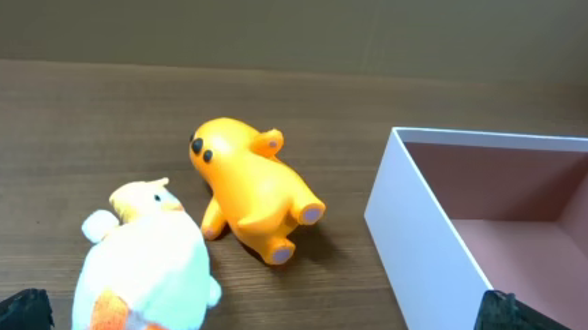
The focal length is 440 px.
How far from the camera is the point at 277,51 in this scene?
0.612 m

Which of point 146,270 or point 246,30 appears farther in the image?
point 246,30

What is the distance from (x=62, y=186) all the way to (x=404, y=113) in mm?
408

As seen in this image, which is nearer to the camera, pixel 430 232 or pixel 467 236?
pixel 430 232

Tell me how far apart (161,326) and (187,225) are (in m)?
0.060

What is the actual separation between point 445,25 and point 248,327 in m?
0.530

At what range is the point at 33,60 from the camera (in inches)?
21.56

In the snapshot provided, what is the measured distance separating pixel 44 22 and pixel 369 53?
434 mm

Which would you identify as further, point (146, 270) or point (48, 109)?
point (48, 109)

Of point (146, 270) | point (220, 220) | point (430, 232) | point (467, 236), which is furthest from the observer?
point (467, 236)

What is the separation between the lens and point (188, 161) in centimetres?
42.5

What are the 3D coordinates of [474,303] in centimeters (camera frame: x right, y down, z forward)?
(9.3, 7.2, 23.7)

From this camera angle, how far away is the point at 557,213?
0.419 metres

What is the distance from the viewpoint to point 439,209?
0.906 feet

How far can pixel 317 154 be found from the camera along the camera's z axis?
0.467 m

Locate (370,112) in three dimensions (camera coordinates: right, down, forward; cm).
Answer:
(9.6, -6.7, 56.7)

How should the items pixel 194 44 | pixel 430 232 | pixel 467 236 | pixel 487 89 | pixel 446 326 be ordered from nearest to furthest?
1. pixel 446 326
2. pixel 430 232
3. pixel 467 236
4. pixel 194 44
5. pixel 487 89

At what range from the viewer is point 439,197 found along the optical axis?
0.391 meters

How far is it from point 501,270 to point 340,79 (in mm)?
354

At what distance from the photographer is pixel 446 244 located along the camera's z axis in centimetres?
27.1

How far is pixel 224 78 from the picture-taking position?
0.584 m

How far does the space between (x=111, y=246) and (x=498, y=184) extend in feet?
1.034

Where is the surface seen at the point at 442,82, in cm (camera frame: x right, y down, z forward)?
(22.5, -12.6, 68.6)
